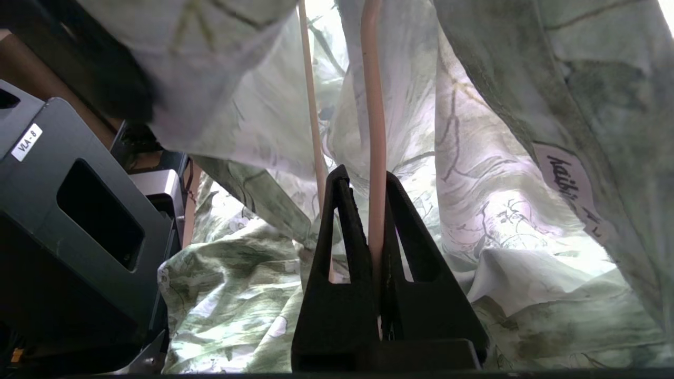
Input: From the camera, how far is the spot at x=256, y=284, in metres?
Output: 0.370 m
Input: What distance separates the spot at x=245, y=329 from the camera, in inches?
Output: 13.4 in
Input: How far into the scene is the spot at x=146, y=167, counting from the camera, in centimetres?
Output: 60.3 cm
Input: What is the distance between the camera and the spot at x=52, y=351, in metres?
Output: 0.387 m
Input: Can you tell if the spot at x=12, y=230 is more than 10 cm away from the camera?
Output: yes
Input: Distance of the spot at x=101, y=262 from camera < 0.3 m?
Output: no
